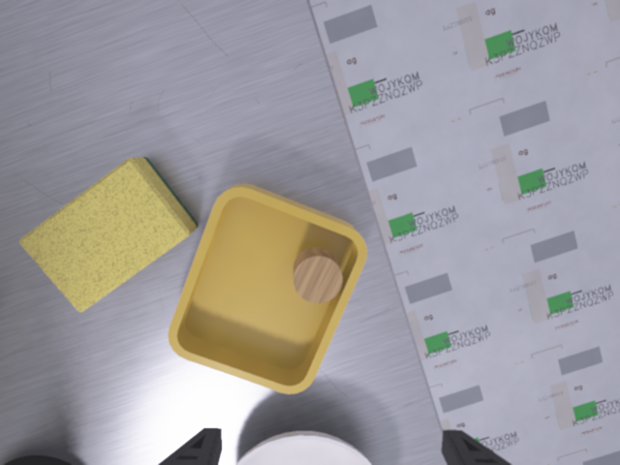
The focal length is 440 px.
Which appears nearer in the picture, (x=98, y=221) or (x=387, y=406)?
(x=98, y=221)

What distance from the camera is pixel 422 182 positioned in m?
1.150

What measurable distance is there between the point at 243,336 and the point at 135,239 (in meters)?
0.102

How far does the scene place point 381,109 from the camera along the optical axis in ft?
3.635

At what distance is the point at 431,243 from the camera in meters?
1.183

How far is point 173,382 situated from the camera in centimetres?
31.5

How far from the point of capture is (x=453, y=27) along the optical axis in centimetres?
107.9

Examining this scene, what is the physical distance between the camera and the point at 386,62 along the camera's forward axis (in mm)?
1086

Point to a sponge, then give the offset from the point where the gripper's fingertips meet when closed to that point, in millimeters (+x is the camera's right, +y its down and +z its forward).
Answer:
(109, 232), offset (-128, -59, 137)

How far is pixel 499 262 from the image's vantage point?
1.203 meters

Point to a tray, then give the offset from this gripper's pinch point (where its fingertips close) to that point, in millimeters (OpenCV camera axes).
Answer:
[259, 293], offset (-42, -17, 177)

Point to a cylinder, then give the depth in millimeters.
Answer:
(317,275), 276 millimeters

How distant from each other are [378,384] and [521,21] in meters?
1.095

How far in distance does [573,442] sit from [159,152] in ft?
5.023

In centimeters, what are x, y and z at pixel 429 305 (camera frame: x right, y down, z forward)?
(33.1, 20.3, 121.8)

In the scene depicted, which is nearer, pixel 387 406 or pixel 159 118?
pixel 159 118

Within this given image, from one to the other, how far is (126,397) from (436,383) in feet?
3.665

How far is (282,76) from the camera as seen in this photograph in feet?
0.913

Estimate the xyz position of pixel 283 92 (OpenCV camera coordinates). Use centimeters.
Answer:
(-1.7, -9.0, 28.0)
